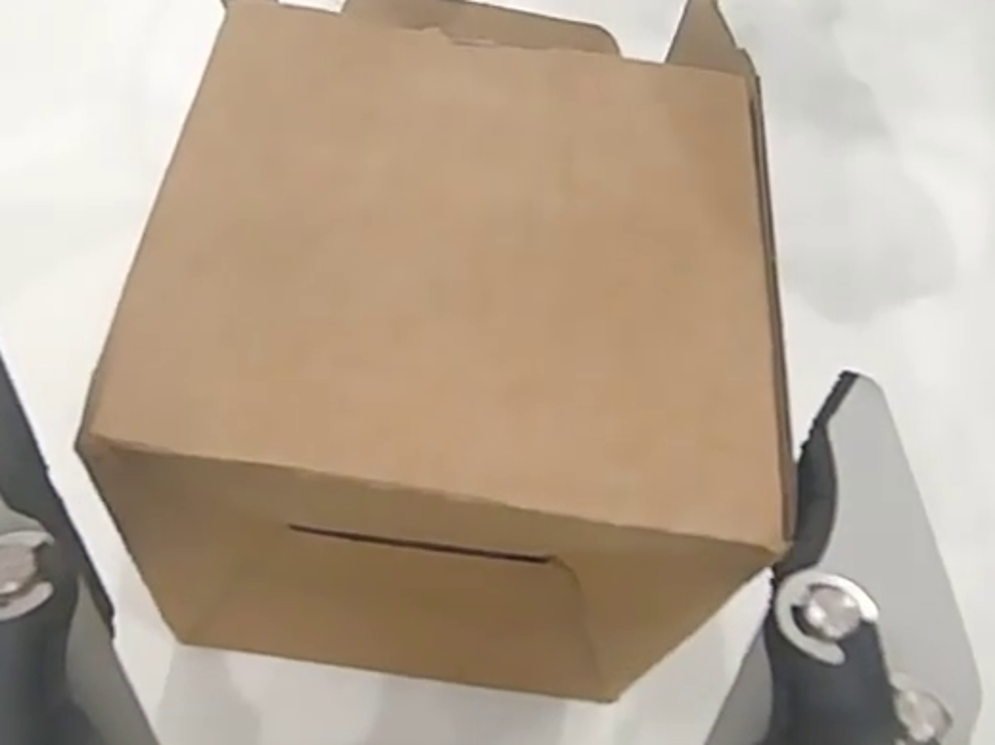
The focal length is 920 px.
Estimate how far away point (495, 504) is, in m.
0.100
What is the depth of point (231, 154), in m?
0.127
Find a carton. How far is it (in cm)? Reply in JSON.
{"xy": [462, 299], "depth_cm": 11.4}
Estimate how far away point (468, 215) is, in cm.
12.3
